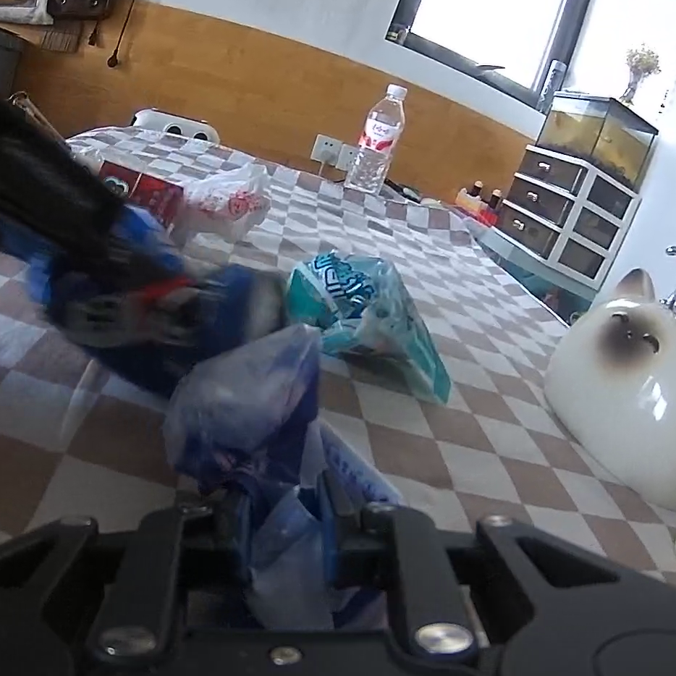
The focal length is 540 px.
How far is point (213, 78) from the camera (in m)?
1.501
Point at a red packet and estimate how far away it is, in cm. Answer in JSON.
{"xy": [148, 191], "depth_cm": 33.5}
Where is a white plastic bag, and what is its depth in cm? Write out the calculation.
Position in the image: (228, 204)
Edge pixels: (185, 203), (271, 202)
Size in the image = √((271 - 185)² + (203 - 202)²) = 86 px
True size ≈ 5.8 cm
Distance = focal length · true size / size in the image = 540 · 5.8 / 86 = 36.4 cm
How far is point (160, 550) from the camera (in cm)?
7.9
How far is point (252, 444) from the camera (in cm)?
13.7
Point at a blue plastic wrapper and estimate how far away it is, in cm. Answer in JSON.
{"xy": [357, 299], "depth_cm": 28.9}
